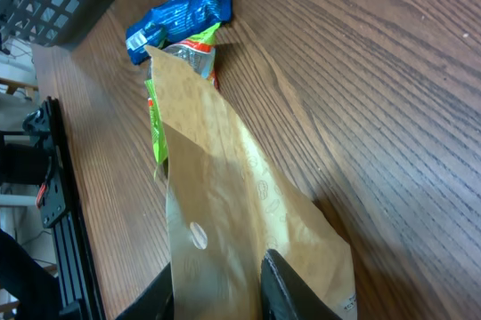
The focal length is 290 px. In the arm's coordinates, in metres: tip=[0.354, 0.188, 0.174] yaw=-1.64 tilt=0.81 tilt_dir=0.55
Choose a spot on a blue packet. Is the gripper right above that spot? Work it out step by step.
Blue packet: pixel (182, 18)
Where the gripper would land: (336, 236)
Error right in the image: about -0.155 m
Error up in the image: about 0.252 m
Image right, in the arm's axes = (cos(yaw), sin(yaw)) = (cos(-1.64), sin(-1.64)) = (-0.069, -0.998)
Image up, in the arm's axes = (-sin(yaw), cos(yaw)) = (0.998, -0.069)
Move = error right * image right + error up * image up = -0.155 * (-0.069, -0.998) + 0.252 * (0.998, -0.069) = (0.262, 0.137) m
Target = tip + move = (0.354, 0.188) + (0.262, 0.137) = (0.616, 0.325) m
Length of the move = sqrt(0.262^2 + 0.137^2) = 0.296 m
Lined up (within 0.02 m)? 0.296 >= 0.02, so no
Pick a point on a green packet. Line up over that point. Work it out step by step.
Green packet: pixel (194, 49)
Where the gripper would land: (336, 236)
Error right in the image: about -0.119 m
Error up in the image: about 0.188 m
Image right, in the arm's axes = (cos(yaw), sin(yaw)) = (cos(-1.64), sin(-1.64)) = (-0.069, -0.998)
Image up, in the arm's axes = (-sin(yaw), cos(yaw)) = (0.998, -0.069)
Move = error right * image right + error up * image up = -0.119 * (-0.069, -0.998) + 0.188 * (0.998, -0.069) = (0.196, 0.106) m
Target = tip + move = (0.354, 0.188) + (0.196, 0.106) = (0.550, 0.294) m
Length of the move = sqrt(0.196^2 + 0.106^2) = 0.223 m
Lined up before moving (within 0.02 m)? 0.223 >= 0.02, so no
